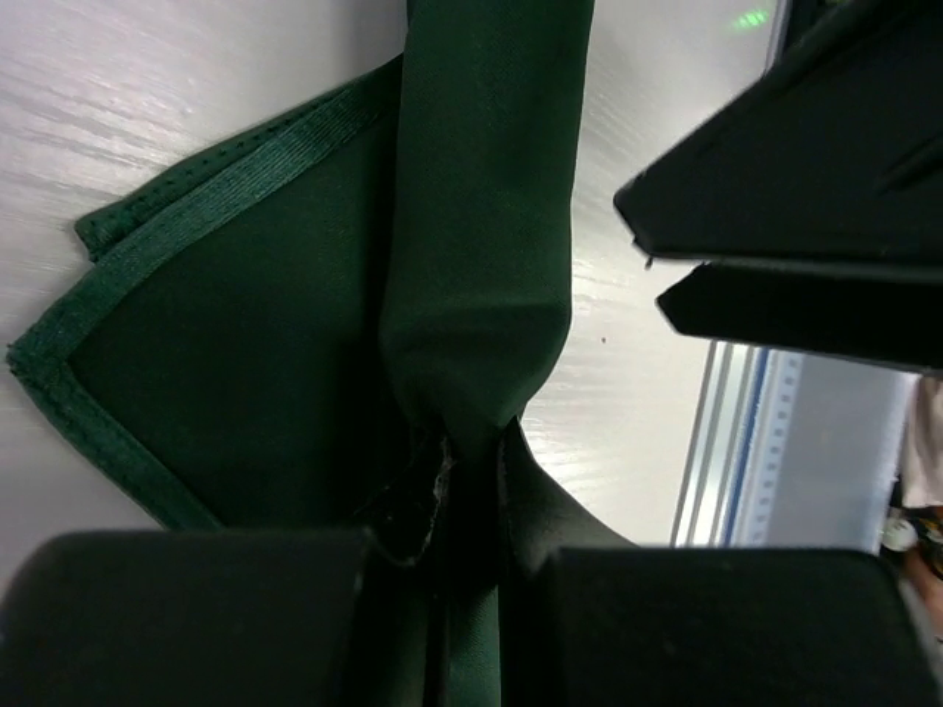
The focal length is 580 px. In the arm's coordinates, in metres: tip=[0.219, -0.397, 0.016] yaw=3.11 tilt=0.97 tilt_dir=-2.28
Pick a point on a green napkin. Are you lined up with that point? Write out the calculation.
Green napkin: at (339, 286)
Spot straight below the gripper: (444, 418)
Gap right in the picture ≈ -0.032 m
Gap up in the picture ≈ 0.037 m
Picture right, in the arm's axes = (cos(yaw), sin(yaw)) = (cos(3.11), sin(3.11)) = (-1.000, 0.032)
Picture up, in the arm's axes = (-sin(yaw), cos(yaw)) = (-0.032, -1.000)
Move = gap right × picture right + gap up × picture up = -0.032 × (-1.000, 0.032) + 0.037 × (-0.032, -1.000) = (0.031, -0.038) m
Goal = tip + move = (0.219, -0.397) + (0.031, -0.038) = (0.250, -0.435) m
Distance to move = √(0.031² + (-0.038)²) = 0.049 m
Lined up (within 0.02 m)? 0.049 ≥ 0.02, so no
